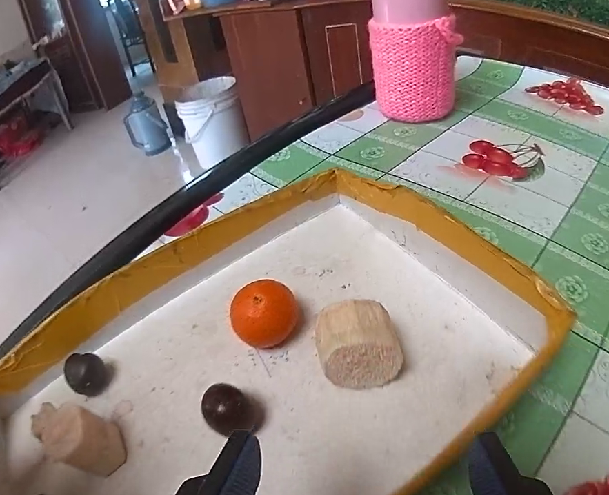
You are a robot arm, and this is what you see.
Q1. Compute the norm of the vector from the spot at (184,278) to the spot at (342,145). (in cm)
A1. 19.2cm

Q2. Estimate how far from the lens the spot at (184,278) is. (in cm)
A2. 26.1cm

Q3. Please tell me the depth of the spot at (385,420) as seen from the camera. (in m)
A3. 0.177m

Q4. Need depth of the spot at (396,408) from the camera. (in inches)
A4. 7.1in

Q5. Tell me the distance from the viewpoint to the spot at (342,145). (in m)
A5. 0.375m

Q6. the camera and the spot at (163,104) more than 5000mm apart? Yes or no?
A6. no

